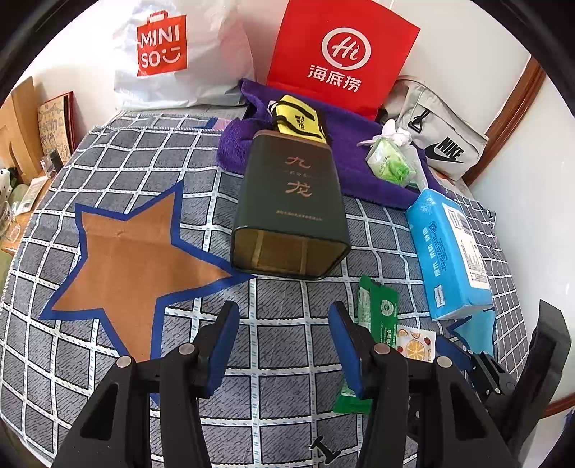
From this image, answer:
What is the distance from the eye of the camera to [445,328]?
201 millimetres

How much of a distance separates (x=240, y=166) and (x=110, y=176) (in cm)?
15.8

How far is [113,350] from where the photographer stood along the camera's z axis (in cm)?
11.5

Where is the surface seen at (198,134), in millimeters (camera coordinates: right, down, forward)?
(-116, -158, 255)

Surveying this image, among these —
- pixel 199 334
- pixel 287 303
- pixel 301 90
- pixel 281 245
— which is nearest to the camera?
pixel 199 334

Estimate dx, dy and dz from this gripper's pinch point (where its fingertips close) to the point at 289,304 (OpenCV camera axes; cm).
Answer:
(0.4, 0.8, 4.3)

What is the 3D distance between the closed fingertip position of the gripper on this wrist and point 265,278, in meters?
0.053

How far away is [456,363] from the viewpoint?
0.504ft

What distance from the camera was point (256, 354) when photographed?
146mm

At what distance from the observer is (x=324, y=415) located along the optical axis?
132mm

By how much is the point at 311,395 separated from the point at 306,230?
120 millimetres

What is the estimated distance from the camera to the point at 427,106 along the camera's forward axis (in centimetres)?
31.7

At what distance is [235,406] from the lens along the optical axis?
0.123 m

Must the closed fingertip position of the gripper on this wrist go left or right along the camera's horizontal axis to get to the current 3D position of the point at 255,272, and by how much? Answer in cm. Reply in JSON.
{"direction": "left", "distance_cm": 2.3}

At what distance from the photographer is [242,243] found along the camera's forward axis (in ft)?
0.472

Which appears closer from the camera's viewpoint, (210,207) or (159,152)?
(210,207)

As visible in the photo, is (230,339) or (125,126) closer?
(230,339)

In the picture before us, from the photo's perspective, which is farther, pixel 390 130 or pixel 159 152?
pixel 390 130

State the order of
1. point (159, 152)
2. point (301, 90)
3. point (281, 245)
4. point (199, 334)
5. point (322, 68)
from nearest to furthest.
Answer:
1. point (199, 334)
2. point (281, 245)
3. point (159, 152)
4. point (322, 68)
5. point (301, 90)

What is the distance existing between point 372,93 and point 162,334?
0.471m

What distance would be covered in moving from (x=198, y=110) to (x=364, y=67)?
11.58 inches

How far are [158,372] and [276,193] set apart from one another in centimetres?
12.5

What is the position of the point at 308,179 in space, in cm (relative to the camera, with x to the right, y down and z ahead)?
(1.9, -5.3, 16.1)

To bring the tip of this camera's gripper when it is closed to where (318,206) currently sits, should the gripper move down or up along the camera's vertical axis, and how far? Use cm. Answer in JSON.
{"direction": "up", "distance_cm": 6.5}

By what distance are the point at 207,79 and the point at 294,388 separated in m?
0.385

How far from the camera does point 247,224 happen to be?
0.130 m

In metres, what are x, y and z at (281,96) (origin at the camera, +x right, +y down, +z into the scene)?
(-0.003, -0.268, 0.318)
